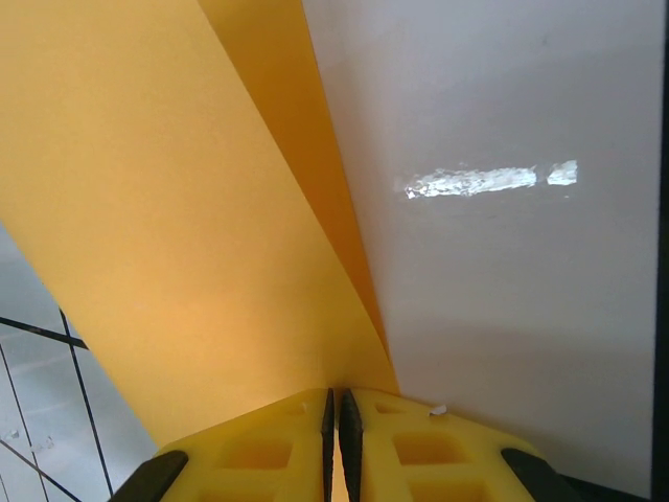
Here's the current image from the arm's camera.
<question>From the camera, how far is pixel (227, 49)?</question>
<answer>7.2 centimetres</answer>
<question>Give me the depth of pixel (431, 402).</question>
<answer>8.0 centimetres</answer>
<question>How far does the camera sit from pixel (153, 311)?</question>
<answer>10.9 centimetres</answer>
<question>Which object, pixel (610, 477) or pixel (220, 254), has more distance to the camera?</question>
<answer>pixel (220, 254)</answer>
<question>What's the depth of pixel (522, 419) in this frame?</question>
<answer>7.0 centimetres</answer>
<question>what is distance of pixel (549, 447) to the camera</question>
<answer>6.9 centimetres</answer>
